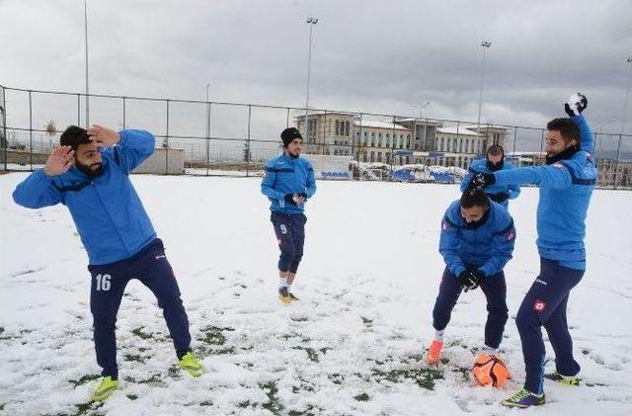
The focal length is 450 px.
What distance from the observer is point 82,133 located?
2912mm

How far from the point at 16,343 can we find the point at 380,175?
3312cm

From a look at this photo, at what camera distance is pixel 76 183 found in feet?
9.71

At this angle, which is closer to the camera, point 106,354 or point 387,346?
point 106,354

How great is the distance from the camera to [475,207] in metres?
3.26

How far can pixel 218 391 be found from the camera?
3.23m

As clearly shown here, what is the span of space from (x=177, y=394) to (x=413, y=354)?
79.3 inches

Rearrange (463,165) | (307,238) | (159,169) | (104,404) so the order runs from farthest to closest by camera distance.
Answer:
(463,165) → (159,169) → (307,238) → (104,404)

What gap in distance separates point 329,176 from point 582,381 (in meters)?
24.6

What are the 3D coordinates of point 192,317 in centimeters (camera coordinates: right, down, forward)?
(-128, 113, 467)

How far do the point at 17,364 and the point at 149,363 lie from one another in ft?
3.27

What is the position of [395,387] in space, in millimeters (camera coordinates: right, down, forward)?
(598, 1353, 3406)

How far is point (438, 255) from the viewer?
25.8ft

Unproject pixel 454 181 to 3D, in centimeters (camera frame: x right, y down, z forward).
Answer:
(906, -174, 2955)

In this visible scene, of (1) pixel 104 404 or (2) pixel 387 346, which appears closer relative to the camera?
(1) pixel 104 404

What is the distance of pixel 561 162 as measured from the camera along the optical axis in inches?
118

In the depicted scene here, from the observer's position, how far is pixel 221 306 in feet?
16.4

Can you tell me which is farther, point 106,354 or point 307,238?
point 307,238

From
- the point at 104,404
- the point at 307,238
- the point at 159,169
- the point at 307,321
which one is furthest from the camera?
the point at 159,169

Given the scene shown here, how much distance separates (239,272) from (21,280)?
2.67 meters

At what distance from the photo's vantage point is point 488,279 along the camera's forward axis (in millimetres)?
3643

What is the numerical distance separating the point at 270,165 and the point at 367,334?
87.4 inches

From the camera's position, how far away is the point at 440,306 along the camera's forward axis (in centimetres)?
379
